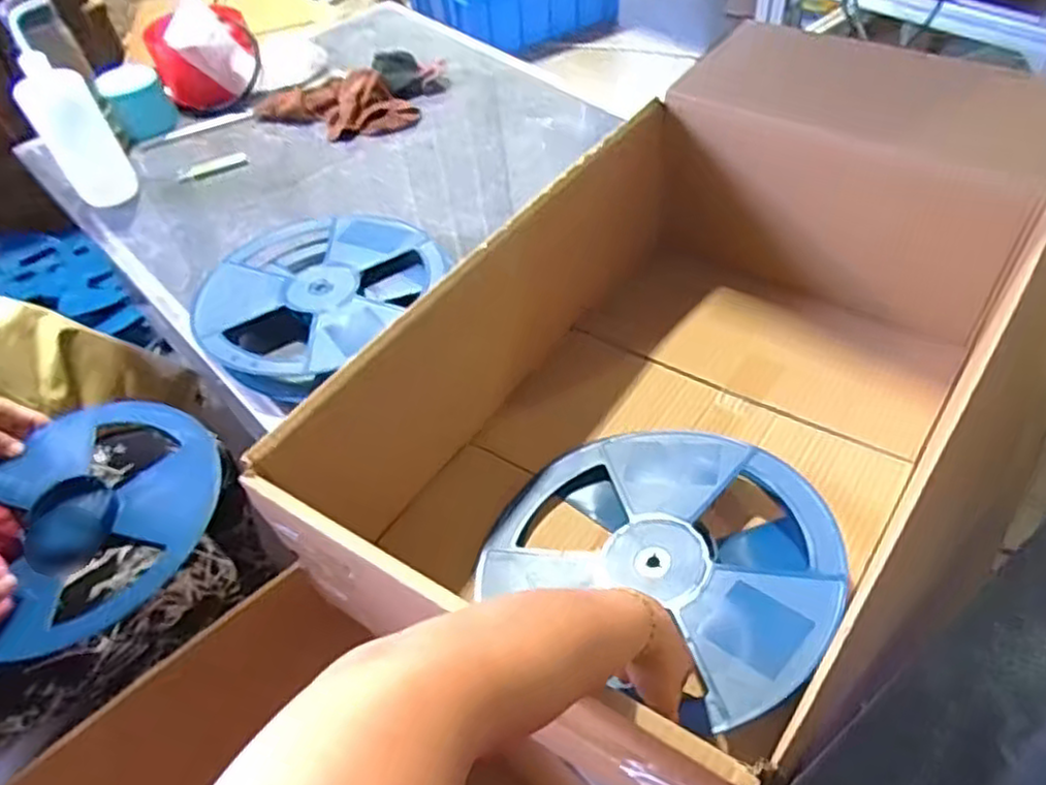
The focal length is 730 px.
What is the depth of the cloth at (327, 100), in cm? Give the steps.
Opposite edges: (259, 119), (400, 98)
Real size ≈ 24.7 cm
Apparent size = √((400 - 259)² + (119 - 98)²) = 143 px
Depth = focal length · real size / apparent size = 730 · 24.7 / 143 = 126.1 cm
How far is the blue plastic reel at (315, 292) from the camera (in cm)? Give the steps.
Opposite edges: (227, 369), (396, 219)
Real size ≈ 29.7 cm
Apparent size = √((396 - 227)² + (369 - 219)²) = 226 px
Depth = focal length · real size / apparent size = 730 · 29.7 / 226 = 95.9 cm
